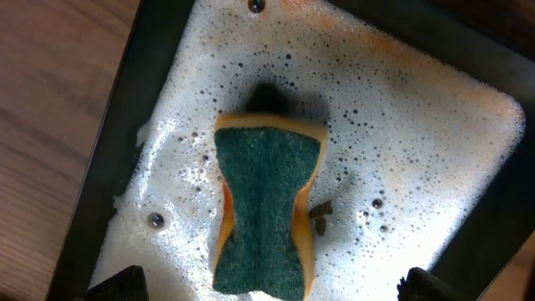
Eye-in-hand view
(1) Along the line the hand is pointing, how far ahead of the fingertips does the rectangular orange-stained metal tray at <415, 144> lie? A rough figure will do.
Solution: 8 cm.
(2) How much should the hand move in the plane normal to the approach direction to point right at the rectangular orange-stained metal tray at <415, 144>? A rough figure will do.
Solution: Right 7 cm, then up 1 cm.
